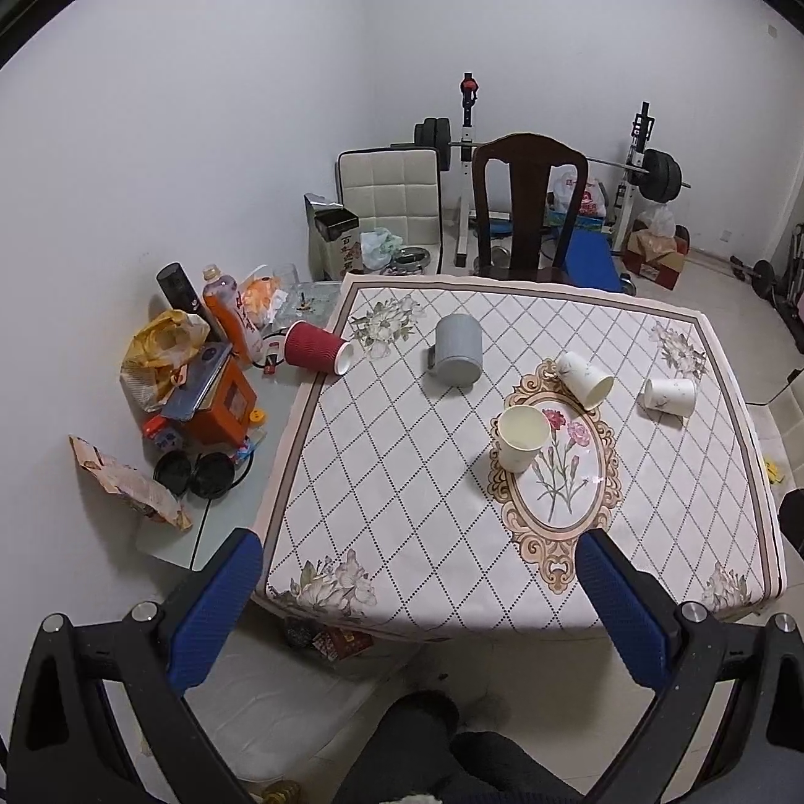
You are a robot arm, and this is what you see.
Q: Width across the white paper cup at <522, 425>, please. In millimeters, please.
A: ~74 millimeters.
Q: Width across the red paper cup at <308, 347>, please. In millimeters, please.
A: ~76 millimeters.
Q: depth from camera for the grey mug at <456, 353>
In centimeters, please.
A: ~60.4 centimeters.
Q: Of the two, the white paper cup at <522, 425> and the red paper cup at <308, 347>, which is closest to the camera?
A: The white paper cup.
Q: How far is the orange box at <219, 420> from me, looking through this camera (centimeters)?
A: ~55.5 centimeters.
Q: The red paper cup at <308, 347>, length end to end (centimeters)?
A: ~13.4 centimeters.
